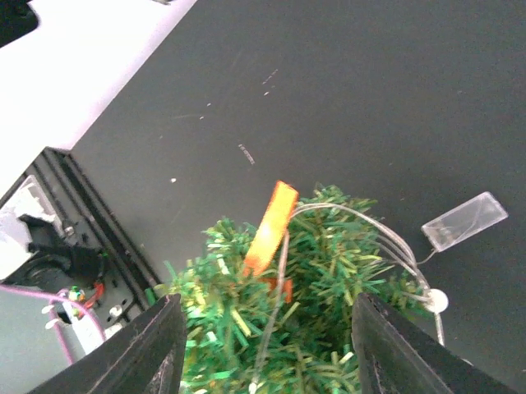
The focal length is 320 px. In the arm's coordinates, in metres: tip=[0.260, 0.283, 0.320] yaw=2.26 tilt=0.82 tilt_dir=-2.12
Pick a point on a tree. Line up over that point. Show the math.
Tree: at (329, 329)
Going straight down, the gripper lands at: (322, 306)
Gap right in the image: about 0.003 m
Gap up in the image: about -0.013 m
Image right, in the arm's axes = (cos(yaw), sin(yaw)) = (cos(2.26), sin(2.26)) = (-0.636, 0.772)
Image up, in the arm's axes = (-sin(yaw), cos(yaw)) = (-0.772, -0.636)
Move = gap right * image right + gap up * image up = 0.003 * (-0.636, 0.772) + (-0.013) * (-0.772, -0.636) = (0.008, 0.011) m
Goal = tip + move = (0.260, 0.283) + (0.008, 0.011) = (0.268, 0.294) m
Distance to move = sqrt(0.008^2 + 0.011^2) = 0.014 m
Lined up to begin with (within 0.02 m)? 0.014 < 0.02, so yes
